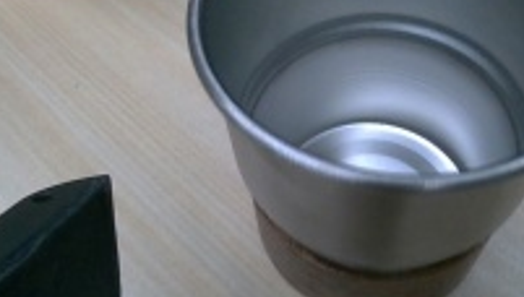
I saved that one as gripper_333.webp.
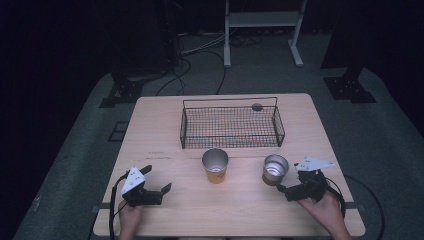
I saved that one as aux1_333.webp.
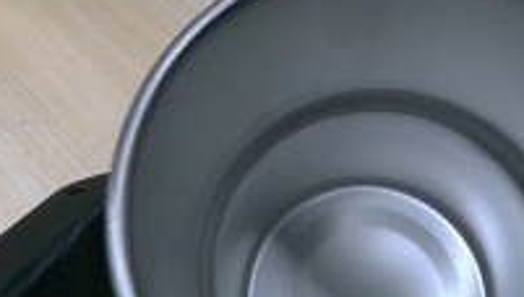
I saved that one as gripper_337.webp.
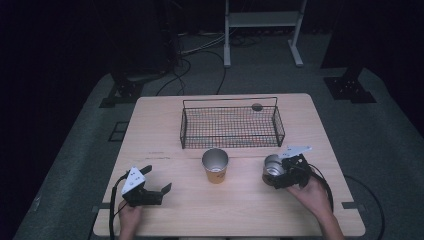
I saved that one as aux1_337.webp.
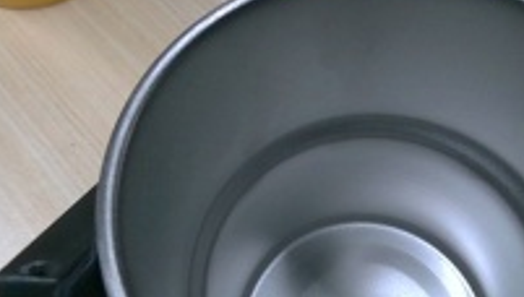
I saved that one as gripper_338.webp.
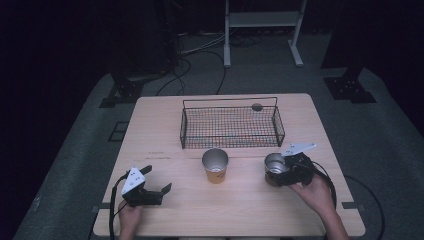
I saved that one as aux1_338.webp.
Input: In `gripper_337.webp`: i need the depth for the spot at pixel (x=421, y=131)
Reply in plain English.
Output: 10.7 centimetres.
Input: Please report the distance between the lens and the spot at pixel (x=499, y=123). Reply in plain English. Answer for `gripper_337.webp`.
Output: Close to 9.2 centimetres.
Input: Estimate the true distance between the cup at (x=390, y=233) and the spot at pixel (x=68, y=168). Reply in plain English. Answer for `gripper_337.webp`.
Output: It's about 9.5 centimetres.
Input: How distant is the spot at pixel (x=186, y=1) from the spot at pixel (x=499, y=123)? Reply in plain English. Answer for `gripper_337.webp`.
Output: Just about 12.6 centimetres.
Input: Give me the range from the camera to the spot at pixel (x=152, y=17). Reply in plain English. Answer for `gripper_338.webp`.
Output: The spot at pixel (x=152, y=17) sits about 22.0 centimetres away.
